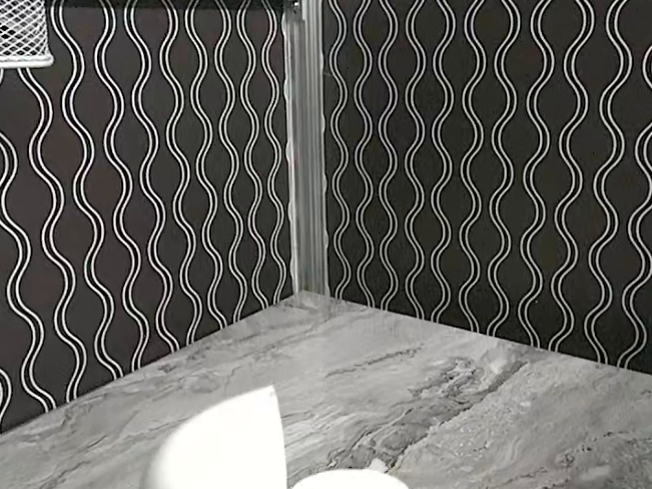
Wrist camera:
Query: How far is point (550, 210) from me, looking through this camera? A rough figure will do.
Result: ~76 centimeters
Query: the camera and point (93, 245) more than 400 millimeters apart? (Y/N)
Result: Y
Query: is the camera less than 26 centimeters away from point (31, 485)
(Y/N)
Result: N
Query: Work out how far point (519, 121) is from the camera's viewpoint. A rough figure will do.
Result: ~76 centimeters
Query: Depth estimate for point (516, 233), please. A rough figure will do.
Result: ~80 centimeters
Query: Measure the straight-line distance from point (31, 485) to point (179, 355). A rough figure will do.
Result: ~24 centimeters
